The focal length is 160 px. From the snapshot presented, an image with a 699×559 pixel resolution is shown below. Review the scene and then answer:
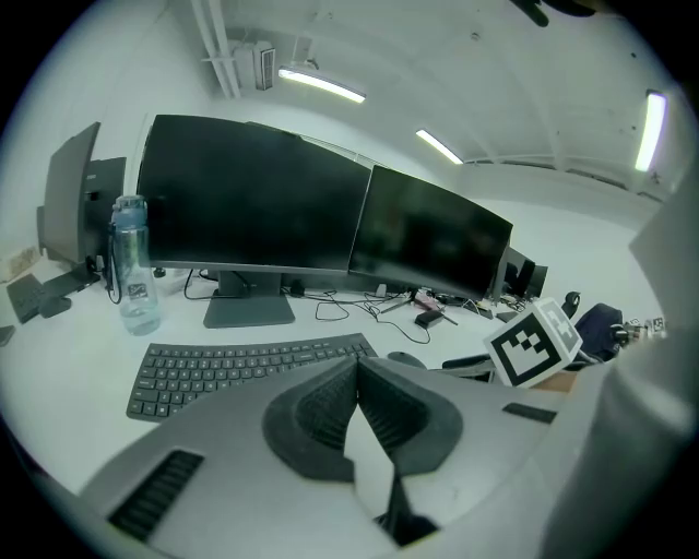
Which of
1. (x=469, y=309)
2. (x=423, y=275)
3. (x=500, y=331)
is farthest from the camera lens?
(x=469, y=309)

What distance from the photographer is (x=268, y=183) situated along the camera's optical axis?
1.005ft

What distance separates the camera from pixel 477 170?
308.0 centimetres

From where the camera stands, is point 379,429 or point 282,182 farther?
point 282,182

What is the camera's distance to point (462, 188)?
348.1 centimetres

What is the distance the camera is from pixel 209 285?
42.1 cm

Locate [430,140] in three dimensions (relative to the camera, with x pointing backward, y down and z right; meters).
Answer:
(-2.139, -2.285, 1.284)

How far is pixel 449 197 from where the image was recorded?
0.48m

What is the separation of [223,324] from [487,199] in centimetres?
471.0

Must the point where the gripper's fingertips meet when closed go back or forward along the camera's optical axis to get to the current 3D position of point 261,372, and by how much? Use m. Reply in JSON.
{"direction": "forward", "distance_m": 0.103}

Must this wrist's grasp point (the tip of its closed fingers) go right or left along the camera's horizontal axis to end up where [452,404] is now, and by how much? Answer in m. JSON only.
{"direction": "right", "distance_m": 0.031}

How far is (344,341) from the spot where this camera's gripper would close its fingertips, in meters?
0.24

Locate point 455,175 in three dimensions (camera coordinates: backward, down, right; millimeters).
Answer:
(-3434, -2608, 2609)

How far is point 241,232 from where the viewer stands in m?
0.31

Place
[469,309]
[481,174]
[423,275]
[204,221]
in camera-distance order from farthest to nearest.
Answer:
[481,174]
[469,309]
[423,275]
[204,221]

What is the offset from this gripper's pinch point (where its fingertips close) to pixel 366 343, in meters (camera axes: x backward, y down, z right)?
(-0.240, 0.094, 0.020)

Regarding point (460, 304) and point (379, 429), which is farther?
point (460, 304)

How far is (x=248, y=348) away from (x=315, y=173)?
396 millimetres

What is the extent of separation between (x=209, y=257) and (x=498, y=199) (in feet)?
15.23

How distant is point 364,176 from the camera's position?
421 millimetres

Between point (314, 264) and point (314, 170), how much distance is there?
0.24 meters

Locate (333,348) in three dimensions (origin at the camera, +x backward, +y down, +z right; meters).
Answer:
(-0.310, 0.142, -0.040)

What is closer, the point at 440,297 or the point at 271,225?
the point at 271,225

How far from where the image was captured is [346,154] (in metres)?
2.50

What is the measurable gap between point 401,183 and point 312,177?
0.28 meters

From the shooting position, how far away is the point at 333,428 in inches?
2.94

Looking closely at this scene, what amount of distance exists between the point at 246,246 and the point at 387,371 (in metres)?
0.38
